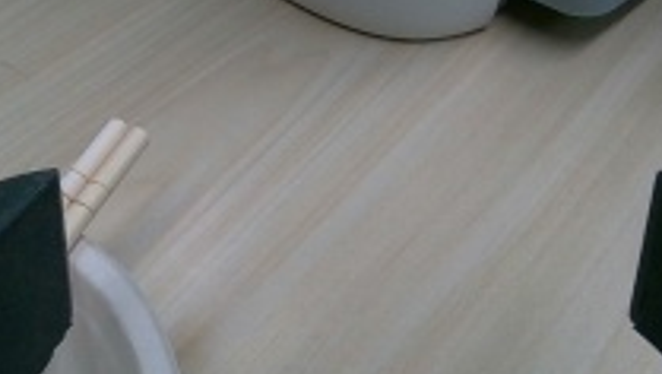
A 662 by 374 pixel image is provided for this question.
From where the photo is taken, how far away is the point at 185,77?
0.250 meters

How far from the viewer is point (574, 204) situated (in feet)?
0.686

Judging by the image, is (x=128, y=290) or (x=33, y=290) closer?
(x=33, y=290)

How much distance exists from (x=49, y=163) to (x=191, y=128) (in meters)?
0.049

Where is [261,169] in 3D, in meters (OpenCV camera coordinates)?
(-0.023, -0.006, 0.221)

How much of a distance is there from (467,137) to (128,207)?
4.37 inches

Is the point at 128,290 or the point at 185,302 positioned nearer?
the point at 128,290

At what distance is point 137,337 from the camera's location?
0.430ft

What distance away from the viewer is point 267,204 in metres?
0.212

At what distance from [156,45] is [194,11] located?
0.026 m

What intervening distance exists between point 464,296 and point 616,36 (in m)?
0.130

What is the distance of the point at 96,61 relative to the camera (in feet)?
0.845

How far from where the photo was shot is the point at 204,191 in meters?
0.215

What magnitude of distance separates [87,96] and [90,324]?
12.5 centimetres

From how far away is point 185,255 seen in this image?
200 mm

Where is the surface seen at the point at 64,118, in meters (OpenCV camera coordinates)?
(-0.094, -0.024, 0.237)

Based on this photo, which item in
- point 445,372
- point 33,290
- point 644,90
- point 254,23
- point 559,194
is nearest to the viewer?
point 33,290

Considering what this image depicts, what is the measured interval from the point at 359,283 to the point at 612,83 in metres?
0.120

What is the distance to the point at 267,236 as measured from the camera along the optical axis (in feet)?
0.669

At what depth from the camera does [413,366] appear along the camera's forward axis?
17.7 centimetres

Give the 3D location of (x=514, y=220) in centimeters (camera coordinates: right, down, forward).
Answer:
(5.3, 1.0, 20.6)

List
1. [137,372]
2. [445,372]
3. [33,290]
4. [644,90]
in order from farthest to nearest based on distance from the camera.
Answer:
[644,90] > [445,372] > [137,372] > [33,290]

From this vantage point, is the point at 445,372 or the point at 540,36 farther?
the point at 540,36
